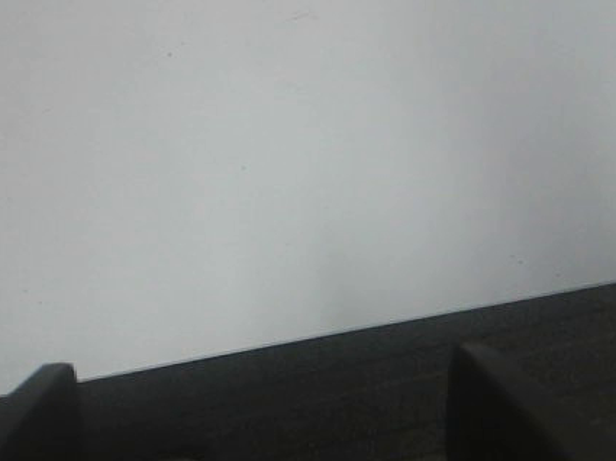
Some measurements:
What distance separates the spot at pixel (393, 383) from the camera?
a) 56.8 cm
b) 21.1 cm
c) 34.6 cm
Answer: c
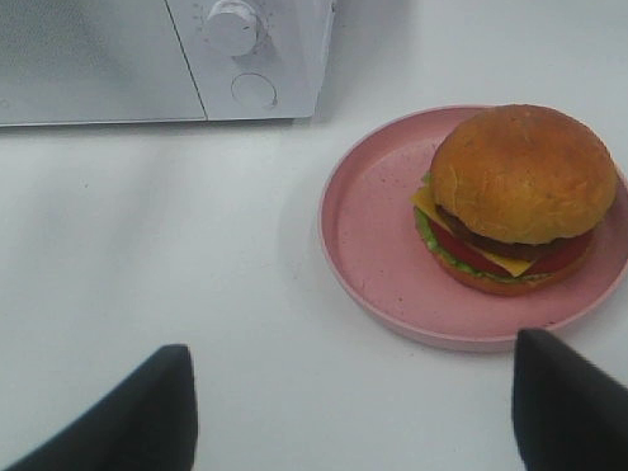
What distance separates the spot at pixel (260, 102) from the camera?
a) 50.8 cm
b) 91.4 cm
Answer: a
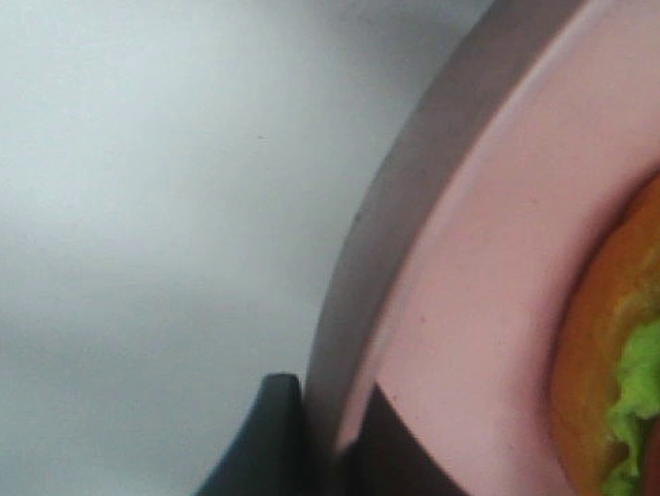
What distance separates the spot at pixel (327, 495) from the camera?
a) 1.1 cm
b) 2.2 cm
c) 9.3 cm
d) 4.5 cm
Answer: c
